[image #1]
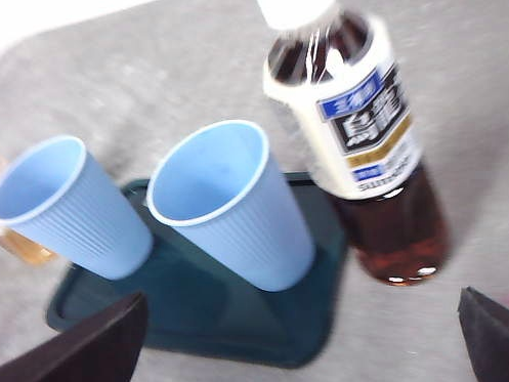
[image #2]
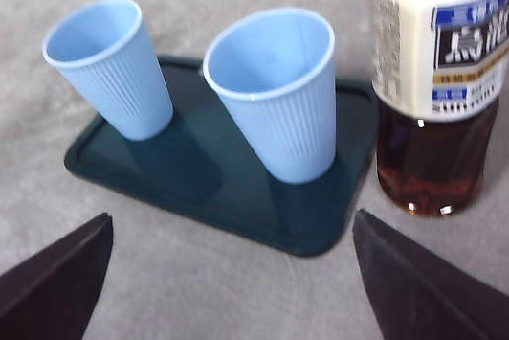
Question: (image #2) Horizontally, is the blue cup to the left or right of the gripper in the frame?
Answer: left

